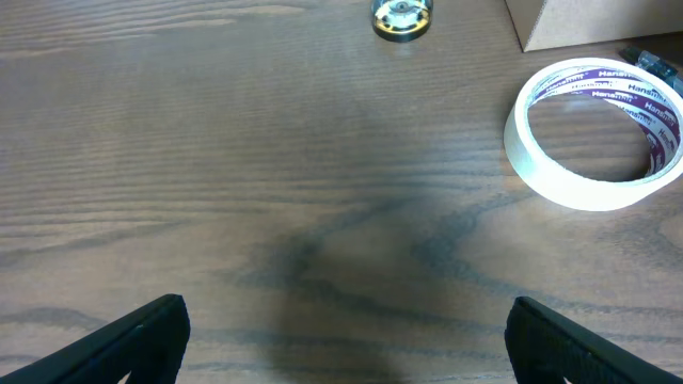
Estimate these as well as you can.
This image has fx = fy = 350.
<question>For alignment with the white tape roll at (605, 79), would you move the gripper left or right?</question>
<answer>Right</answer>
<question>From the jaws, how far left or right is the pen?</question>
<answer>Right 19.4 cm</answer>
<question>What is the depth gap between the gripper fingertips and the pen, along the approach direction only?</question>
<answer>17.6 cm</answer>
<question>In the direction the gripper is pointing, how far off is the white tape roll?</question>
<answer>14.7 cm</answer>
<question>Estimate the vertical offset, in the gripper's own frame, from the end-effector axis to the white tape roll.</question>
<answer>Up 4.2 cm</answer>
